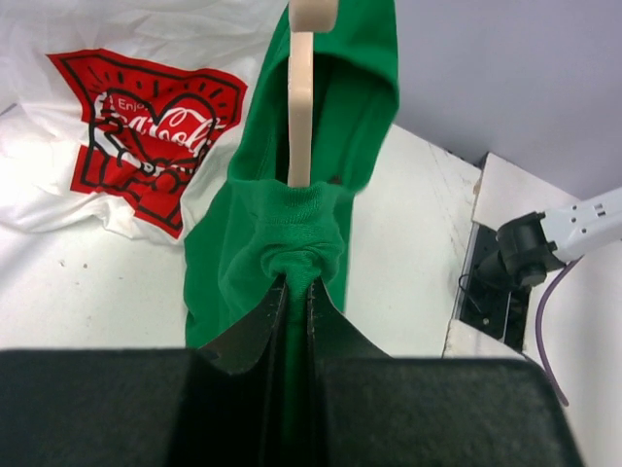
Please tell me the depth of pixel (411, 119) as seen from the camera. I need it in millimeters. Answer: Roughly 800mm.
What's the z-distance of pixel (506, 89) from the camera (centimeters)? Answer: About 67.9cm from the camera.
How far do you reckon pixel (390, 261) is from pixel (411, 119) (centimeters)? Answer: It comes to 35.4cm.
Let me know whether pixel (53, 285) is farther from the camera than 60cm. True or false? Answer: False
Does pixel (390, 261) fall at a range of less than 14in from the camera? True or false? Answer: False
